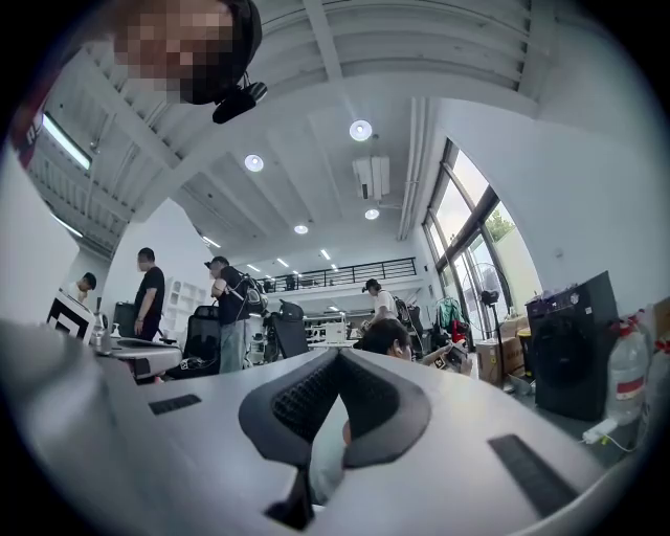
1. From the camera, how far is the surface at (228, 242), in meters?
About 7.916 m from the camera.
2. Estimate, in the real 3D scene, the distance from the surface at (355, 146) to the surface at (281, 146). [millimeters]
Somewhere around 2375 mm.
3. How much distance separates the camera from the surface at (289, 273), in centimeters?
Maybe 762.1 cm.
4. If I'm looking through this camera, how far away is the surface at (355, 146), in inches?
I'd estimate 166.6 in.
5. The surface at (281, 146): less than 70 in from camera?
nope
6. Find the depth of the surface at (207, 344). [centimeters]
Maybe 143.2 cm.
